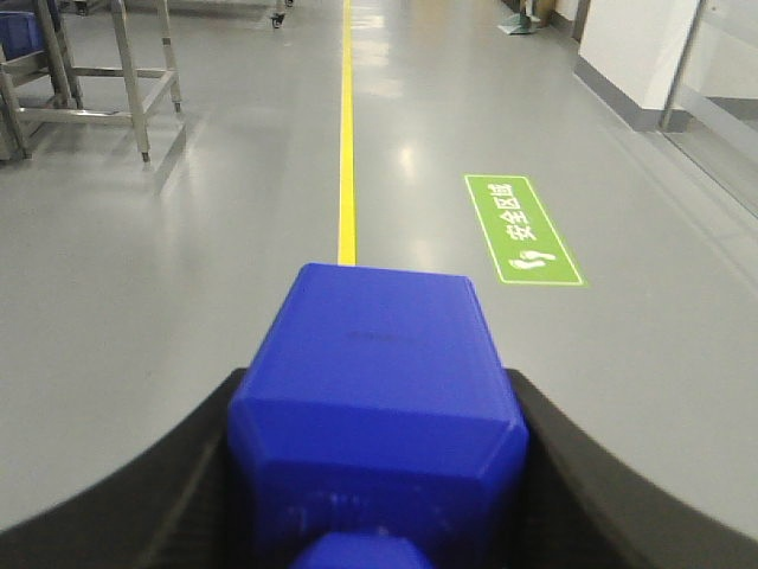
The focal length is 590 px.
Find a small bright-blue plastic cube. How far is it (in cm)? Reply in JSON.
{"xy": [373, 392], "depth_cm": 9.5}
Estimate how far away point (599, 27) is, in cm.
341.6
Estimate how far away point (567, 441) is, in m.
0.090
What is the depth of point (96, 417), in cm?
132.2
